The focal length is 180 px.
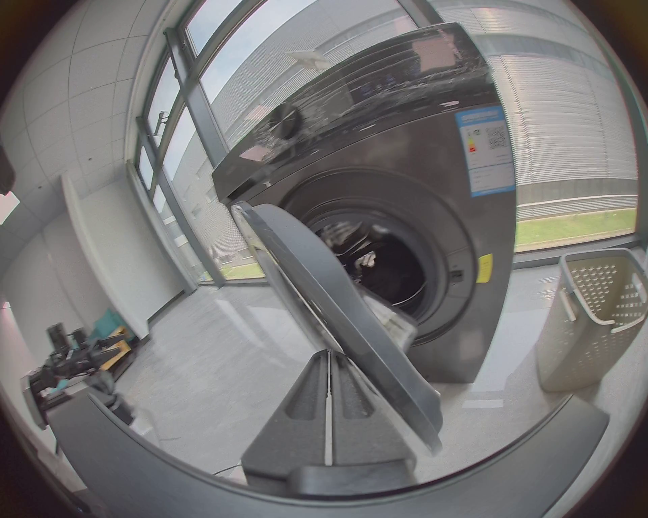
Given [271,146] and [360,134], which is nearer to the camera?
[360,134]

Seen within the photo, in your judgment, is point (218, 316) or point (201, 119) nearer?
point (201, 119)

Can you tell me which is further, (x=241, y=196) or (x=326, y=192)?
(x=241, y=196)

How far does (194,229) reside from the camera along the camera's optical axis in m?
2.077

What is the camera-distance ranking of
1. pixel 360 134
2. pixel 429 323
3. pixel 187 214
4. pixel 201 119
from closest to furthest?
pixel 360 134
pixel 429 323
pixel 201 119
pixel 187 214

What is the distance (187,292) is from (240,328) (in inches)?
101.57

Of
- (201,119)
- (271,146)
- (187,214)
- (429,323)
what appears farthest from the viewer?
(187,214)

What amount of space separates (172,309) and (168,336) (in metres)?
1.197

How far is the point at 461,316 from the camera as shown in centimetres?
28.6

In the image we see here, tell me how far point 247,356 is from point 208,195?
5.076ft

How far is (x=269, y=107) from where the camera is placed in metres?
0.816

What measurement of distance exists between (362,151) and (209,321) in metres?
1.984

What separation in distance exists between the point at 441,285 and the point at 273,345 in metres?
0.963

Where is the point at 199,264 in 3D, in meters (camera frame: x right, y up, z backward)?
(-2.310, -0.118, -2.855)

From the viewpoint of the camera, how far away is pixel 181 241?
8.582 ft

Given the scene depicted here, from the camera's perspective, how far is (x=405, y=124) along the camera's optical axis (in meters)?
0.175

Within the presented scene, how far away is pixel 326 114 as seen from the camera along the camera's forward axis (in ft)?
0.661

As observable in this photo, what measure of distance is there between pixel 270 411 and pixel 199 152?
1983mm

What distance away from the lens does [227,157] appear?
33.0 centimetres

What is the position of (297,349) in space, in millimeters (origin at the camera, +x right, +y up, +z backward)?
(-139, -484, -861)

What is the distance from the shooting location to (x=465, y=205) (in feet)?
0.641

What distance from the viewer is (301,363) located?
2.510 ft

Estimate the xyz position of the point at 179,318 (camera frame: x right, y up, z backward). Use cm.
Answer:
(-208.7, -86.1, -201.5)
